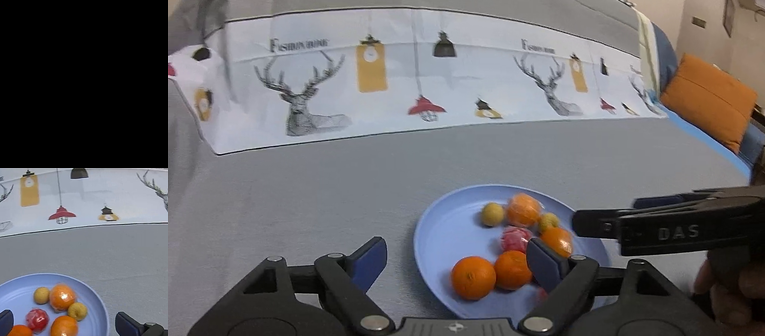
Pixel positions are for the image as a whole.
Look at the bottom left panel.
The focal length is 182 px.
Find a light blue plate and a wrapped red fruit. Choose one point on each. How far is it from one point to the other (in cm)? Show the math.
Light blue plate: pixel (95, 326), depth ~ 23.5 cm
Wrapped red fruit: pixel (38, 319), depth ~ 22.9 cm
Offset in the image plane ~ 7.7 cm
Depth offset = 23.5 - 22.9 = 0.6 cm
Straight-line distance = sqrt(offset in the image plane**2 + depth offset**2) = sqrt(7.7**2 + 0.6**2) = 7.7 cm
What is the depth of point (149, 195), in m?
0.523
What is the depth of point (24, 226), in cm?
52.3
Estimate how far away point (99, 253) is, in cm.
38.4
